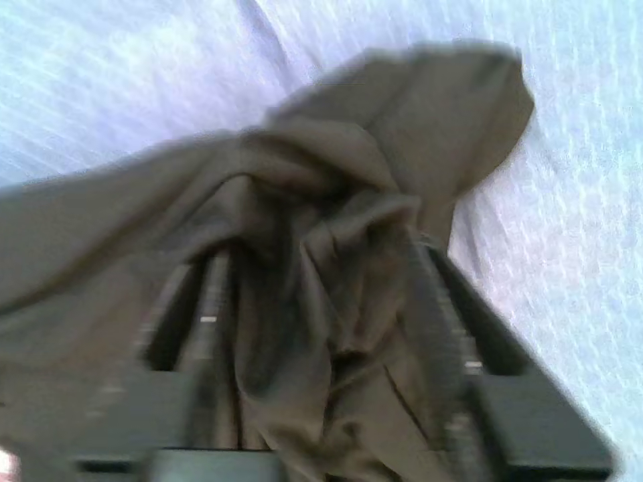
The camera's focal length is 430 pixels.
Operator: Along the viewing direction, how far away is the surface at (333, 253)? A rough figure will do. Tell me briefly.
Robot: 129 mm, roughly.
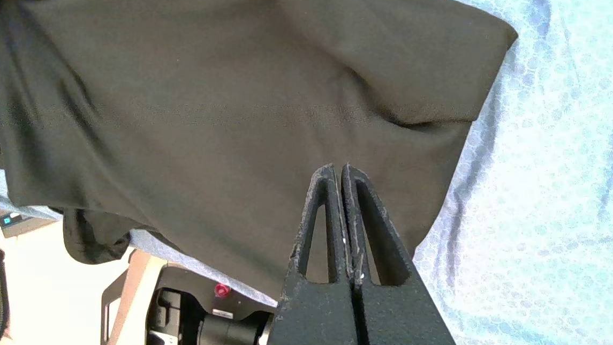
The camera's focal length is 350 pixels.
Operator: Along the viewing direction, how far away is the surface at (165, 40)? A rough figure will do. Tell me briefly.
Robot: 216 mm, roughly.
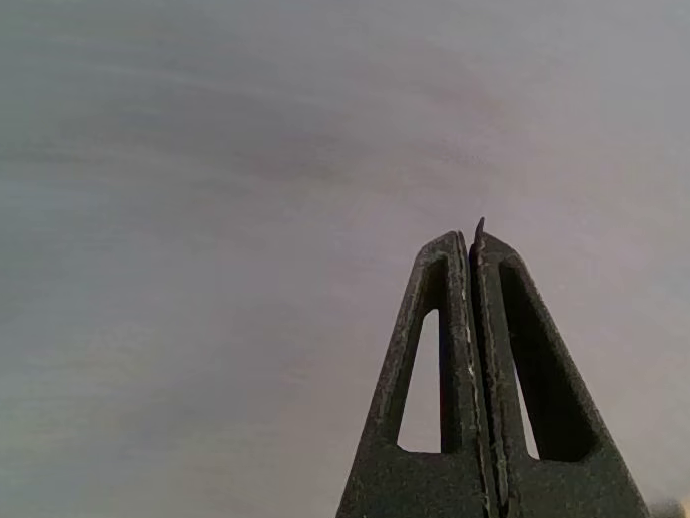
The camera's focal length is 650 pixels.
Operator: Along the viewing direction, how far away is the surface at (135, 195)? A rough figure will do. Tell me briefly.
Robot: 135 mm, roughly.
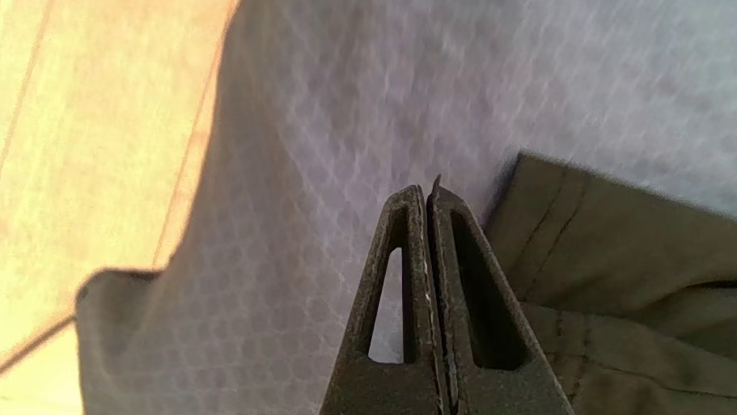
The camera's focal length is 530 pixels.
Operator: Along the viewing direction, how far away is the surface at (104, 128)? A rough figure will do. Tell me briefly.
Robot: 686 mm, roughly.
